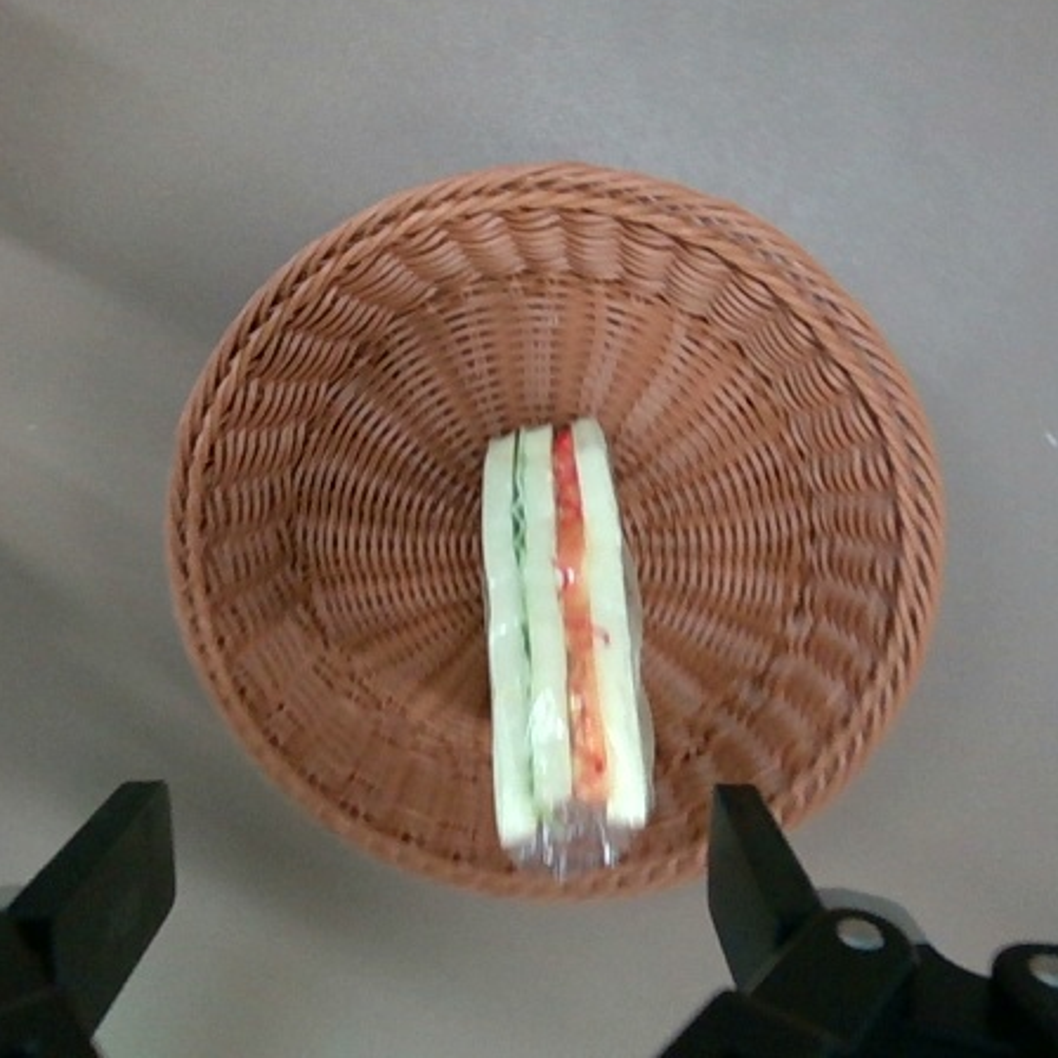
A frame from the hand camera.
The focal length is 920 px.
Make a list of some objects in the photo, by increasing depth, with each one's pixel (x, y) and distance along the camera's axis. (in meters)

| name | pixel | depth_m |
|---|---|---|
| wrapped sandwich | [572, 738] | 0.299 |
| brown wicker basket | [780, 480] | 0.372 |

